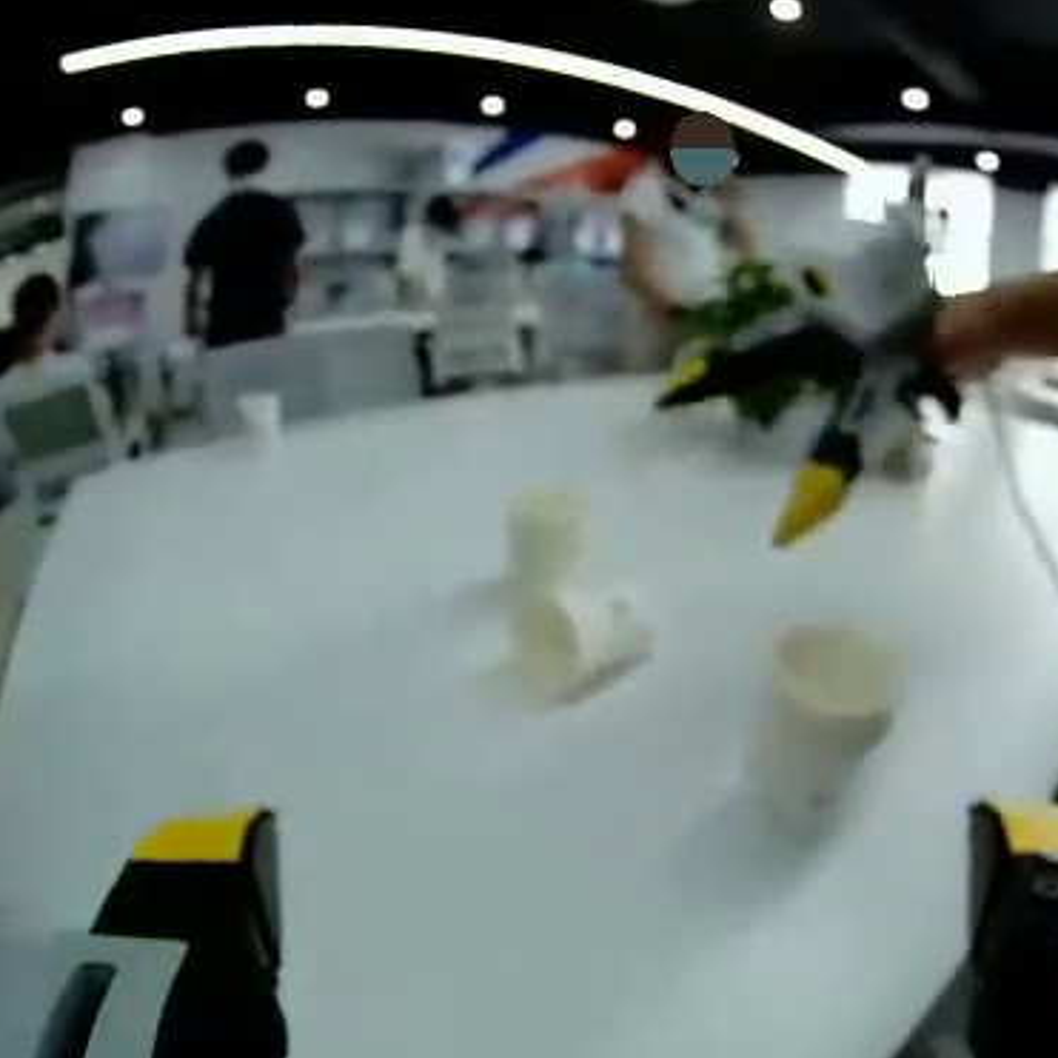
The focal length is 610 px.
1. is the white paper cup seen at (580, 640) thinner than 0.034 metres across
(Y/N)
N
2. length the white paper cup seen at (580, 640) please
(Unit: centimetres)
10.7
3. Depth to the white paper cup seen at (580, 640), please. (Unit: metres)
0.414
